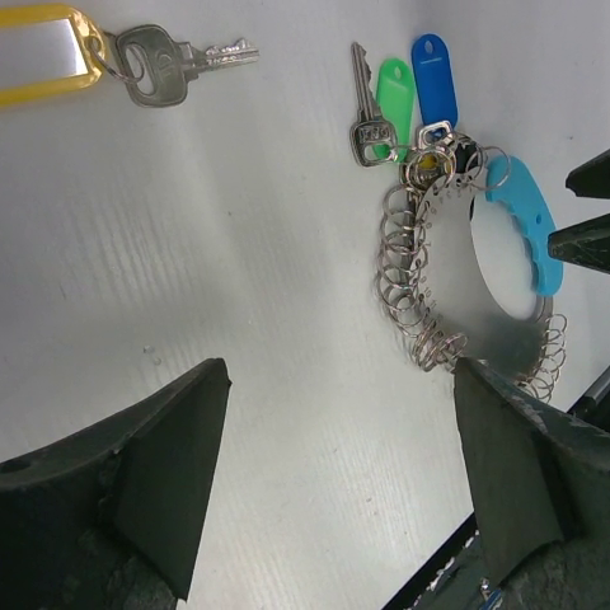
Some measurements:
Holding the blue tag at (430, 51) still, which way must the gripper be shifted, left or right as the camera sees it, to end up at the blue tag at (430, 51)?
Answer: Right.
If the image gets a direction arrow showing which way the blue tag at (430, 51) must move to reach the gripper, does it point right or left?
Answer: Left.
